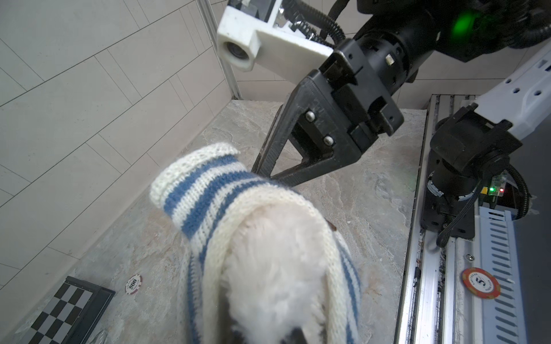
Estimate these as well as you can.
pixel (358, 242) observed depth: 14.6 in.
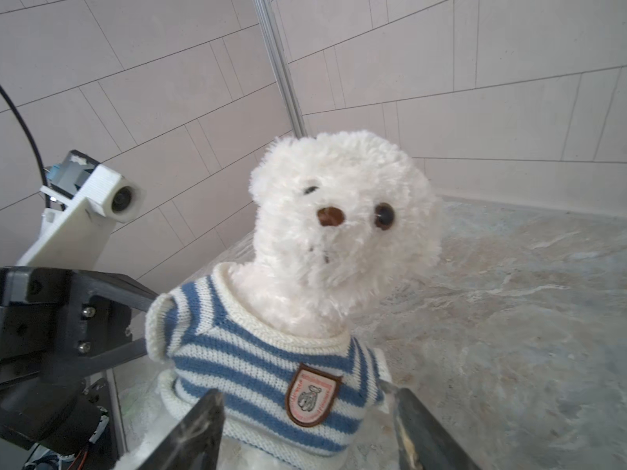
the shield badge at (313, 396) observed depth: 5.9 in.
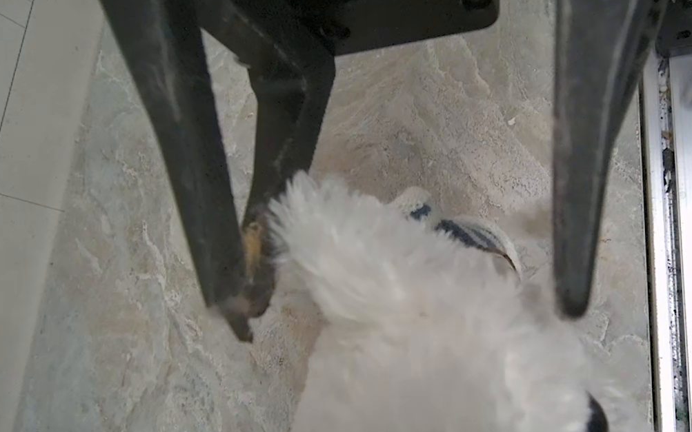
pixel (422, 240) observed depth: 3.5 in.
